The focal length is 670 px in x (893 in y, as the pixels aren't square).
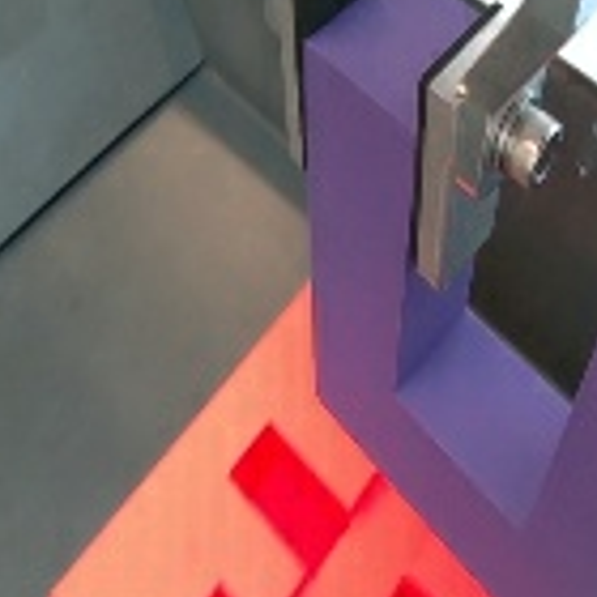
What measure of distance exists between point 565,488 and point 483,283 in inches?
13.15

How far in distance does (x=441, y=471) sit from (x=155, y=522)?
0.233 metres

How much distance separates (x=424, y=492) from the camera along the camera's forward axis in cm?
18.6

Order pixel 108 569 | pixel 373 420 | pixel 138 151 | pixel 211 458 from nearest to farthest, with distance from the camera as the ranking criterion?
pixel 373 420 → pixel 108 569 → pixel 211 458 → pixel 138 151

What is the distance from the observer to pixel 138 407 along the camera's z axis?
1.497ft

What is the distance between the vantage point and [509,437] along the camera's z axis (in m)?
0.165

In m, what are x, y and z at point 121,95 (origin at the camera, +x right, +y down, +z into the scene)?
(-0.143, -0.124, 0.559)

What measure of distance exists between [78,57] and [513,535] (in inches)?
19.05

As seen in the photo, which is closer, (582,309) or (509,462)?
(509,462)

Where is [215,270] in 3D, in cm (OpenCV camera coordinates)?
(-6.1, -1.5, 50.0)

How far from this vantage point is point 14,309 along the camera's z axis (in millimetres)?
497

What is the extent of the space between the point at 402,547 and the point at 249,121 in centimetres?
30.9

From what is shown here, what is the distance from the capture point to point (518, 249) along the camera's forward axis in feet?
1.403

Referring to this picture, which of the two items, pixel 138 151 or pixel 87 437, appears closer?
pixel 87 437

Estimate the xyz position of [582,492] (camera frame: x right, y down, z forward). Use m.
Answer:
(0.058, 0.030, 0.130)

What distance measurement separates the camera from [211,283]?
495mm

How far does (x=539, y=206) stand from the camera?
406 millimetres

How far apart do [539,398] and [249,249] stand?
0.354 m

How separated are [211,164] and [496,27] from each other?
0.441m

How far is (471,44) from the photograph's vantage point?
118 mm

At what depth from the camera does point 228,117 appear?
1.855 feet

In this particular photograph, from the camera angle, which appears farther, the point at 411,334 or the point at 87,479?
the point at 87,479

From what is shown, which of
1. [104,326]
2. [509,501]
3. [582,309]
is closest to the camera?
[509,501]
